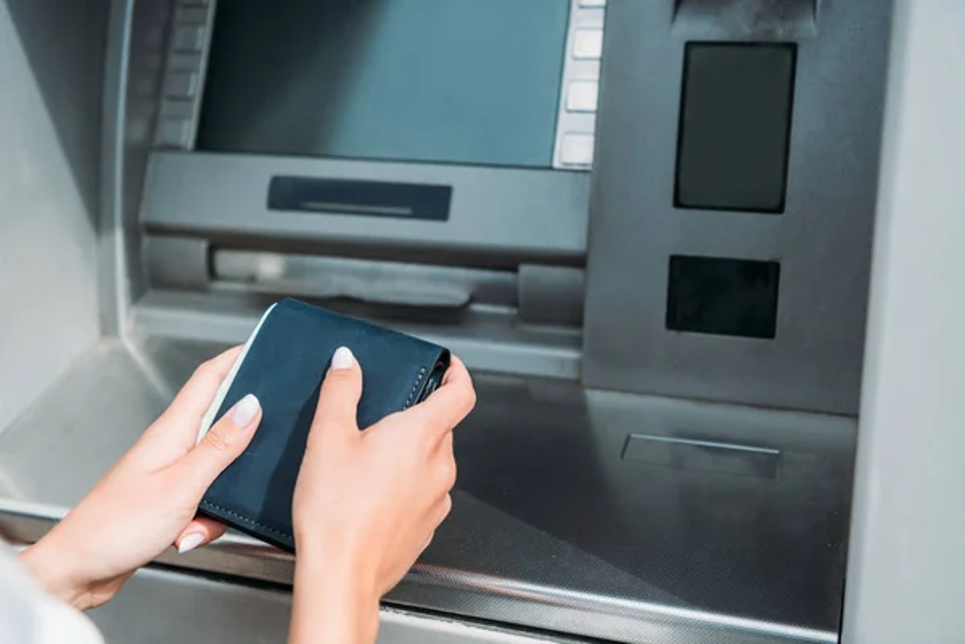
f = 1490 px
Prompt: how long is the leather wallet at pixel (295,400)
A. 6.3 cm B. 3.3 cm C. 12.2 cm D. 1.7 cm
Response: C.

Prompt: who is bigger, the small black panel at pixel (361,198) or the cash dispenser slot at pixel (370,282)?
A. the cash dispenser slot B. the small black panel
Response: A.

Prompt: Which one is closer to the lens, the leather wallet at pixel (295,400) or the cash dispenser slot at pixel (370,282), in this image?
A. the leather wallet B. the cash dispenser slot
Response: A.

